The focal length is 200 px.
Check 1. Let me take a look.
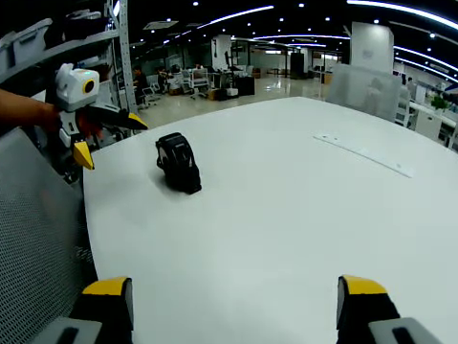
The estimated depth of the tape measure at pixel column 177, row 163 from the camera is 32.4 centimetres.
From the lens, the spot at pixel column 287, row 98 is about 102.9 centimetres away.
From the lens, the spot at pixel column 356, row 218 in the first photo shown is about 25.5 centimetres away.
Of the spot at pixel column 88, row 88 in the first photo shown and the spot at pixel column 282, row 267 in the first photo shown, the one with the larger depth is the spot at pixel column 88, row 88 in the first photo shown.
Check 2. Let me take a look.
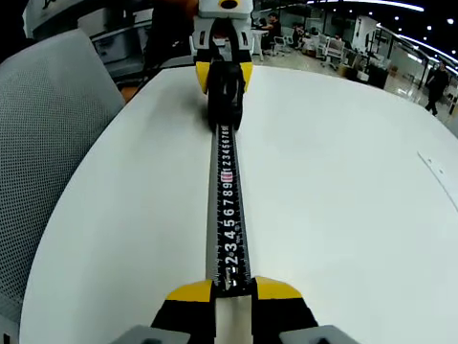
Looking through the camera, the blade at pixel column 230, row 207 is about 16.4 centimetres away.
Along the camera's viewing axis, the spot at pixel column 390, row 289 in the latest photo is 11.0 centimetres out.
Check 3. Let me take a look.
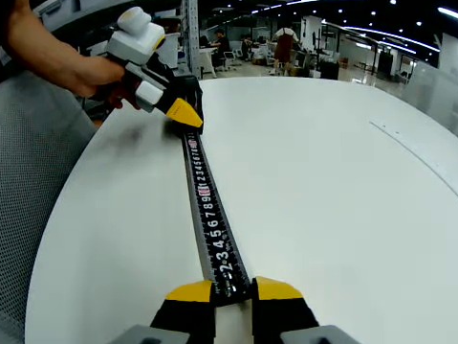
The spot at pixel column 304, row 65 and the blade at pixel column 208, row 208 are 497.7 centimetres apart.
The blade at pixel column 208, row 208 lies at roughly 16.8 centimetres from the camera.
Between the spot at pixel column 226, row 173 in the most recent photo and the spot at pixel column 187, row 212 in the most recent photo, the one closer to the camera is the spot at pixel column 187, row 212 in the most recent photo.
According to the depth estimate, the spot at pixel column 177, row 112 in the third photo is 25.5 centimetres from the camera.
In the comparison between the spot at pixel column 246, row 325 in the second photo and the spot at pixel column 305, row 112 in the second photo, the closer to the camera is the spot at pixel column 246, row 325 in the second photo.
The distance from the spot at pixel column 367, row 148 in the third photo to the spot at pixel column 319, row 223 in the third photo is 20.1 centimetres.
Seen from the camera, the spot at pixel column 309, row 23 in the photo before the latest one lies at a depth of 426.3 centimetres.
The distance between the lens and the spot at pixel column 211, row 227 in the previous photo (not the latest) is 15.4 centimetres.
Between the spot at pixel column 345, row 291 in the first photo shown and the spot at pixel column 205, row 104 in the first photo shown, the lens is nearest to the spot at pixel column 345, row 291 in the first photo shown.
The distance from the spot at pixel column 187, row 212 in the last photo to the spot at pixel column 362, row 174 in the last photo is 21.3 centimetres.
